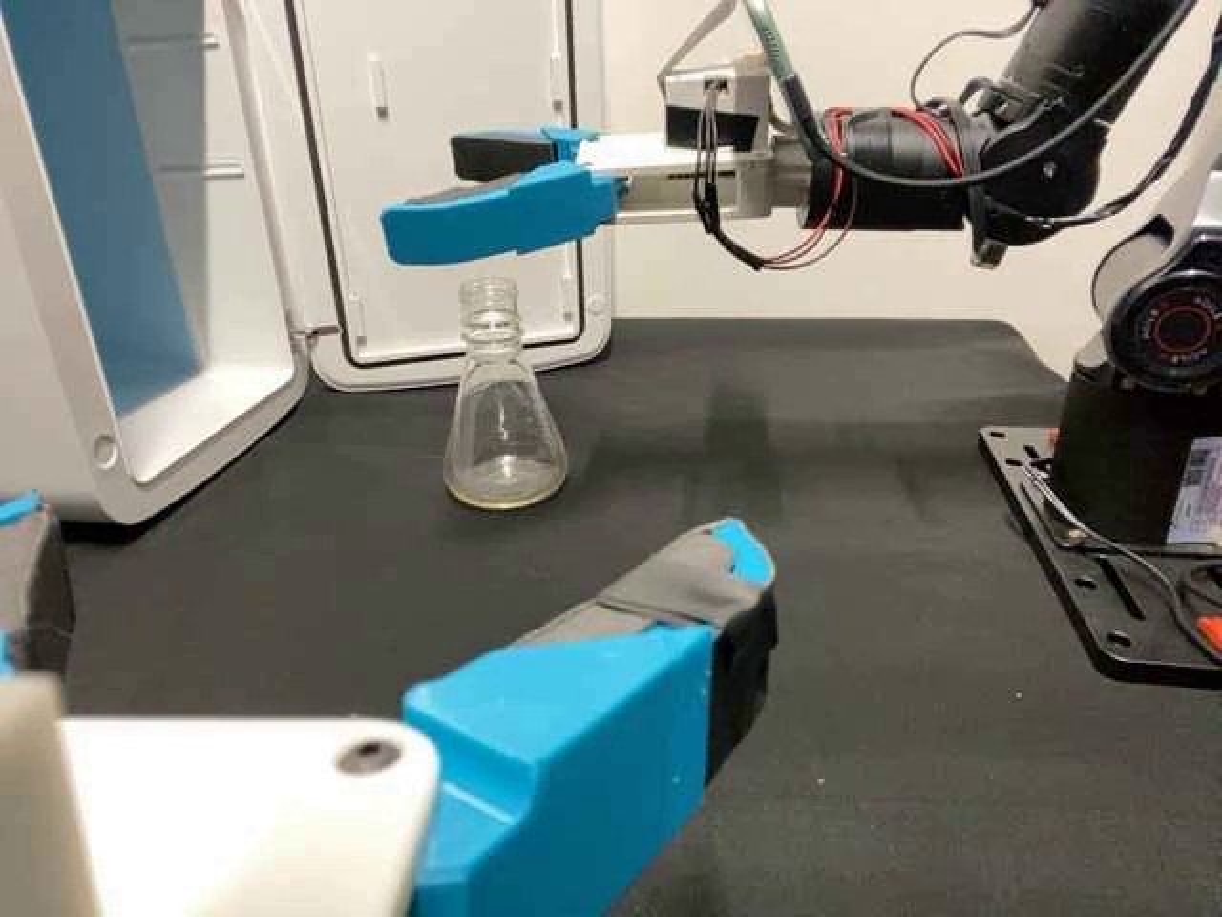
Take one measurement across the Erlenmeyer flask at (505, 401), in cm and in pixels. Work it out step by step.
Real span ≈ 14.0 cm
Edge pixels: (505, 279), (505, 509)
Apparent span = 509 - 279 = 230 px
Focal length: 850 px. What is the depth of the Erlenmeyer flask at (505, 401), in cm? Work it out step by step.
Distance from the camera = focal length × real span / apparent span = 850 × 14.0 / 230 = 51.7 cm
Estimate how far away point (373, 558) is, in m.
0.484
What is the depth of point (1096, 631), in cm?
39.3
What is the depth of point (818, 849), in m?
0.298
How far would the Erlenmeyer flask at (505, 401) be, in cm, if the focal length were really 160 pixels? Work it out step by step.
Distance from the camera = focal length × real span / apparent span = 160 × 14.0 / 230 = 9.7 cm
